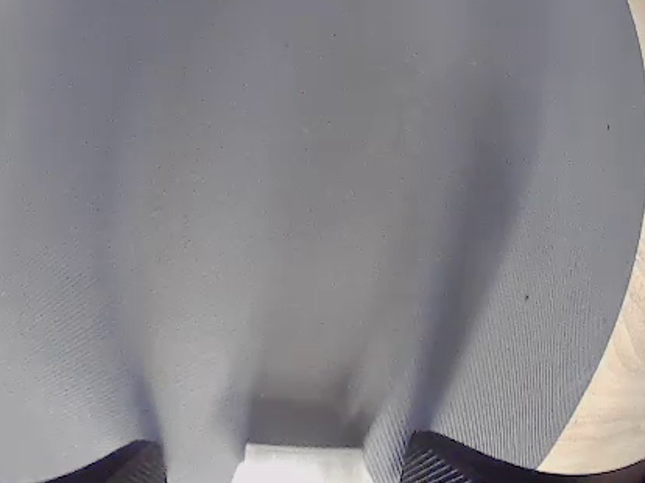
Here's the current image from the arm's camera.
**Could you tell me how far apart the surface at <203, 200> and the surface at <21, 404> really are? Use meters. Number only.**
0.076

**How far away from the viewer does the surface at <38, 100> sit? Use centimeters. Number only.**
6.9

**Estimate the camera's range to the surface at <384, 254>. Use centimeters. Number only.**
7.7

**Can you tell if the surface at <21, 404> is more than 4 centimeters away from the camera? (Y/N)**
Y.

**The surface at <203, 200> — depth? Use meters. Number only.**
0.074

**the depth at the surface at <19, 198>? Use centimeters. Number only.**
7.1

